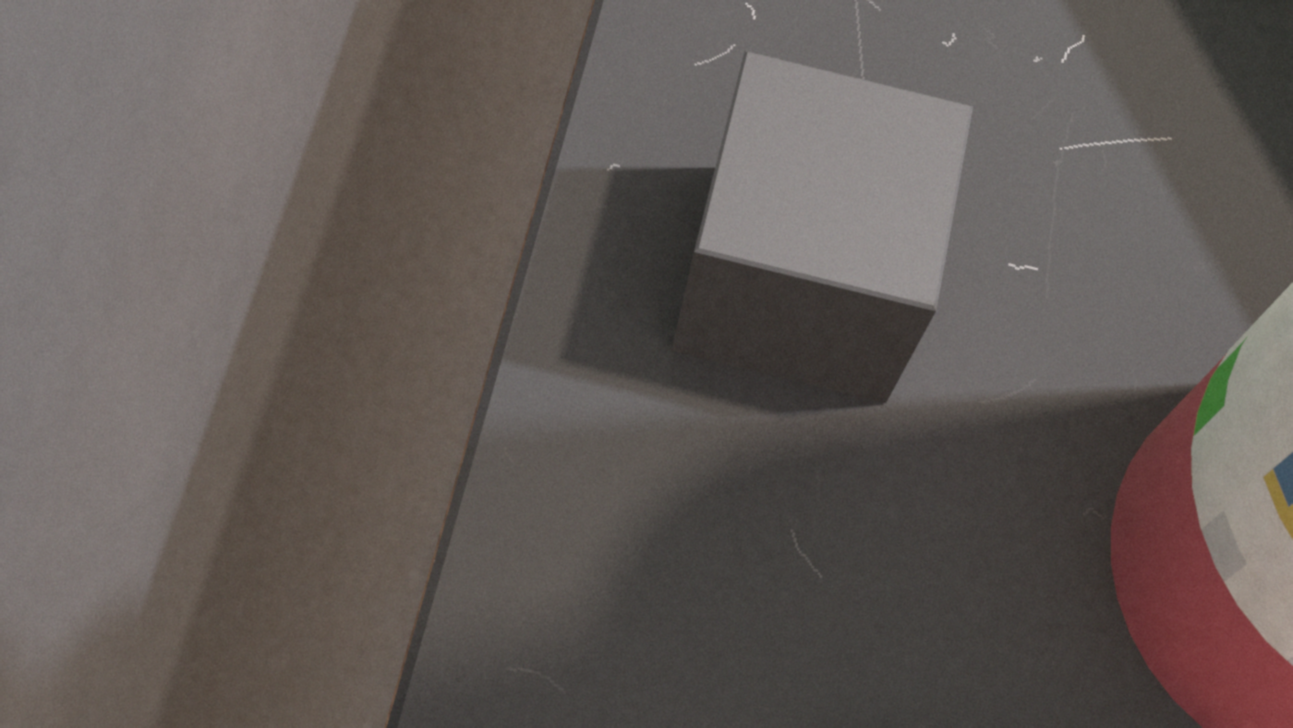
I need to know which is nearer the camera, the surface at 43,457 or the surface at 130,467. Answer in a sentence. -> The surface at 43,457 is nearer.
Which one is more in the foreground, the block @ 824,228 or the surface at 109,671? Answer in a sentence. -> I'd say the block @ 824,228.
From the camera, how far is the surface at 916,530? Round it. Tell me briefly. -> Depth: 0.31 meters.
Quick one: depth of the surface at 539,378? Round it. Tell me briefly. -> Depth: 0.32 meters.
